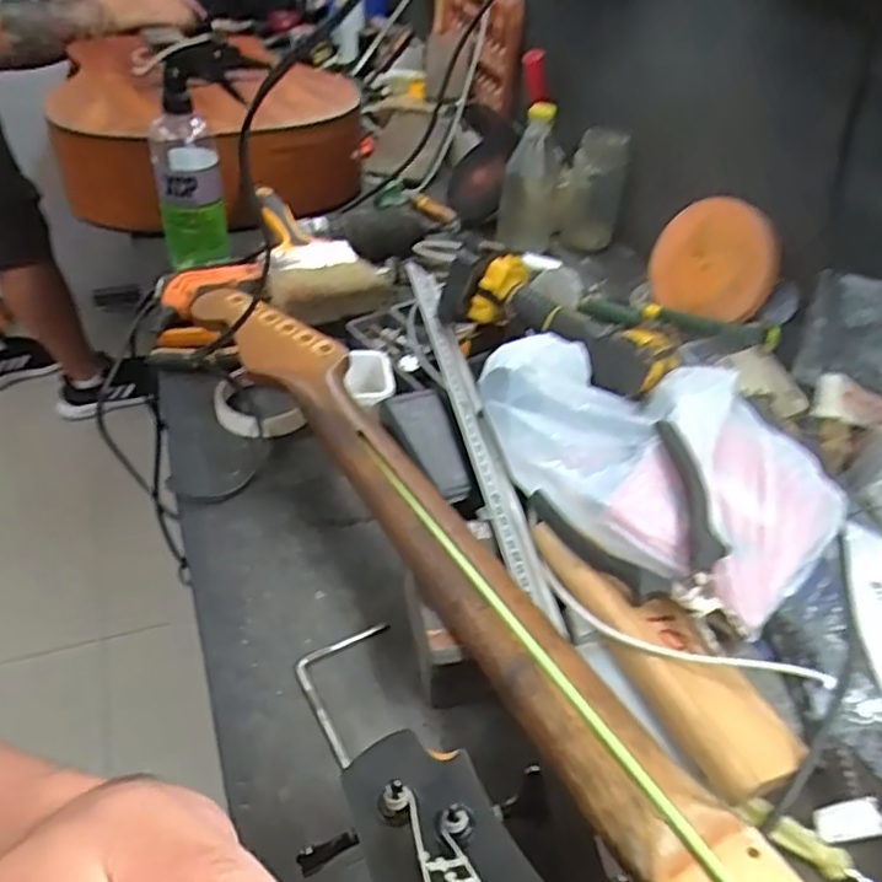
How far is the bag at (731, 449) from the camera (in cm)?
52.8
